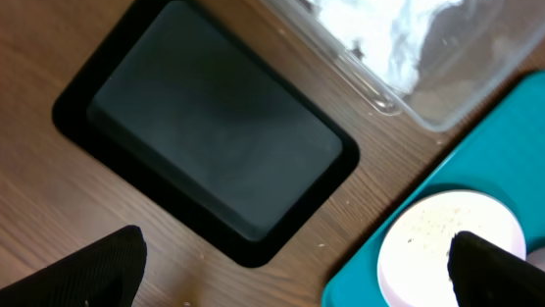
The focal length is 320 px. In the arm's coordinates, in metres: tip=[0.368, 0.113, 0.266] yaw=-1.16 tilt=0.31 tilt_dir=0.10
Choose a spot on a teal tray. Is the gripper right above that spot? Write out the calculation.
Teal tray: at (531, 158)
Spot straight below the gripper: (276, 121)
Error right in the image: about 0.318 m
Error up in the image: about -0.045 m
Image right, in the arm's axes = (cos(yaw), sin(yaw)) = (cos(-1.16), sin(-1.16)) = (0.399, -0.917)
Image up, in the arm's axes = (-sin(yaw), cos(yaw)) = (0.917, 0.399)
Move = error right * image right + error up * image up = 0.318 * (0.399, -0.917) + (-0.045) * (0.917, 0.399) = (0.086, -0.310) m
New position = tip + move = (0.368, 0.113) + (0.086, -0.310) = (0.454, -0.197) m
Length of the move = sqrt(0.086^2 + (-0.310)^2) = 0.322 m
Lined up (within 0.02 m)? 0.322 >= 0.02, so no
